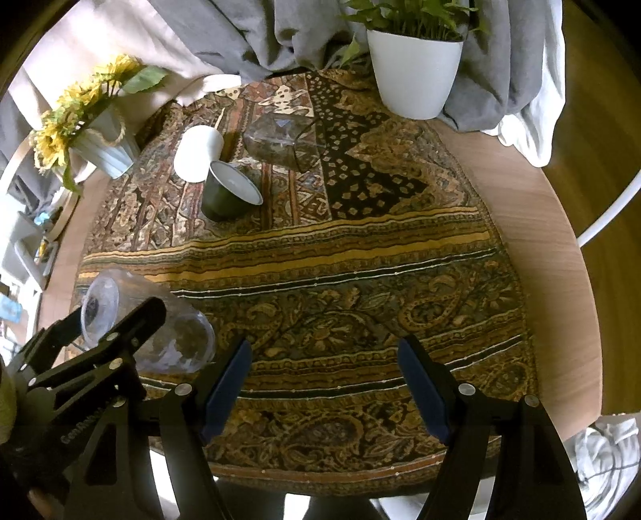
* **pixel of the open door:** not in the image
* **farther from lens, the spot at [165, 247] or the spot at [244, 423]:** the spot at [165, 247]
